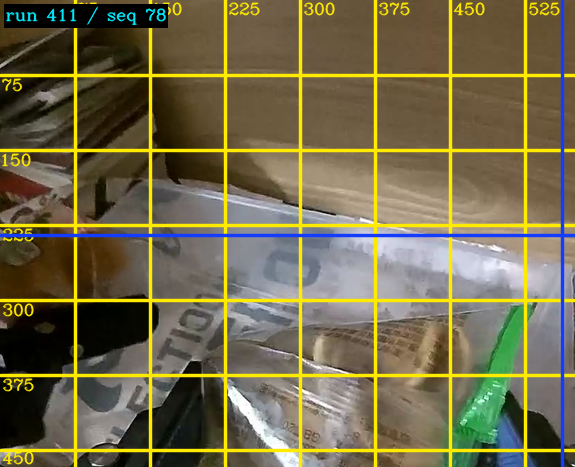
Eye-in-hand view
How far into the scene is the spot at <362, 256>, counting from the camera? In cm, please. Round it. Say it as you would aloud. thirty-one centimetres
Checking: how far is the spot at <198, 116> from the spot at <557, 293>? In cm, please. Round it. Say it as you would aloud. twenty-eight centimetres
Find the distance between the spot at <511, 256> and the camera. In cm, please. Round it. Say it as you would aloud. twenty-seven centimetres
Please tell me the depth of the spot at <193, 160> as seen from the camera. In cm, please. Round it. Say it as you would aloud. thirty-six centimetres
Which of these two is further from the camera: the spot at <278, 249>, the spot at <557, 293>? the spot at <278, 249>
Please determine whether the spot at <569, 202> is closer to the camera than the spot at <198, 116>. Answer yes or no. yes
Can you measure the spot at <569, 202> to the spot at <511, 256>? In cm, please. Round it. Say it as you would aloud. six centimetres
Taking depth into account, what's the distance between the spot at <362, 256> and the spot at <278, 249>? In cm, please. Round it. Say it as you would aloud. six centimetres
